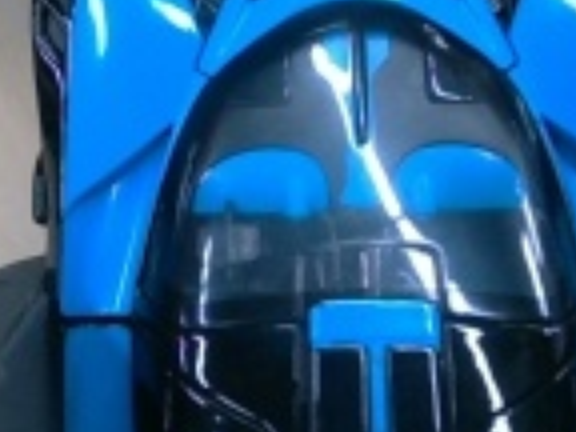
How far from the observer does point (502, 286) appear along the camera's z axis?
0.243 ft

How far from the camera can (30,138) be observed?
0.16 metres

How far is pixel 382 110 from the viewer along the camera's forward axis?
78 mm

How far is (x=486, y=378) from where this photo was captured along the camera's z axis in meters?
0.07

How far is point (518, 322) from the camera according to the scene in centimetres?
7.3

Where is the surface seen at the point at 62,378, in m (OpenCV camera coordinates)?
(-0.021, 0.015, 0.081)

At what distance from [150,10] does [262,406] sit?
0.04m

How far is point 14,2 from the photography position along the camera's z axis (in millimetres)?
175

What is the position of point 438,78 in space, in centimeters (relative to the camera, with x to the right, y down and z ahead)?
(1.3, -1.2, 7.9)

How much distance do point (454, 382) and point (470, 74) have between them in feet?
0.09

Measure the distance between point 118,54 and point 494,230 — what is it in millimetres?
37

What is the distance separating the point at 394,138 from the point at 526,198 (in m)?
0.01

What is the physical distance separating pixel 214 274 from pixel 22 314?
0.02 m

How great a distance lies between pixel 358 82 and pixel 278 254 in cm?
1.7

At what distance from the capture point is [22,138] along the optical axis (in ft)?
0.53

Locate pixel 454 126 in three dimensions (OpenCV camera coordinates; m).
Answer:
(0.015, -0.008, 0.078)

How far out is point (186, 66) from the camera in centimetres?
8.0

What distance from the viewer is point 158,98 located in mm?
80
